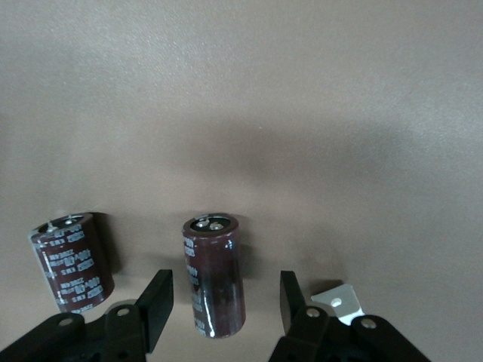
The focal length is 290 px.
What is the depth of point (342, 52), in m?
0.144
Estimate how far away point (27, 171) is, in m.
0.160
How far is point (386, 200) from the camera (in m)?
0.165
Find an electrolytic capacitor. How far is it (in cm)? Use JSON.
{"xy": [212, 246], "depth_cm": 13.9}
